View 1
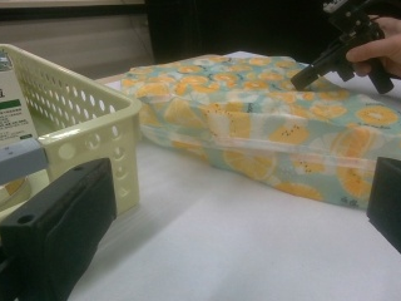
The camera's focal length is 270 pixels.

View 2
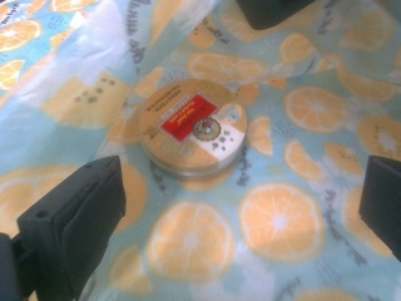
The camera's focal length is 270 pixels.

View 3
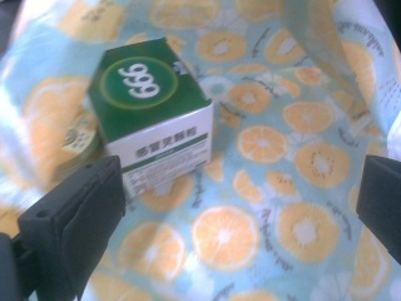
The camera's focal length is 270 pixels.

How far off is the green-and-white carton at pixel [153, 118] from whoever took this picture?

7.0 in

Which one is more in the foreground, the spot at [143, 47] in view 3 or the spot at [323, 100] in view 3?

the spot at [143, 47] in view 3

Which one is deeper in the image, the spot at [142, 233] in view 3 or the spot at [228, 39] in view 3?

the spot at [228, 39] in view 3

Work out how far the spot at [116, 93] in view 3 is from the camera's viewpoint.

7.4 in

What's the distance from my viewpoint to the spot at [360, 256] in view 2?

6.0 in

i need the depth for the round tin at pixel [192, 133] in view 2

6.6 in

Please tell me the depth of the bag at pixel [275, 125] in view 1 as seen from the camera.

8.4 in

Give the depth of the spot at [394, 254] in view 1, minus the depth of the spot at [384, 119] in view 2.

-1.2 in

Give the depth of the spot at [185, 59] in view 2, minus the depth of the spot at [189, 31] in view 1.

-47.7 in

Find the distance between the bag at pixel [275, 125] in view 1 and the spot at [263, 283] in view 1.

4.5 in

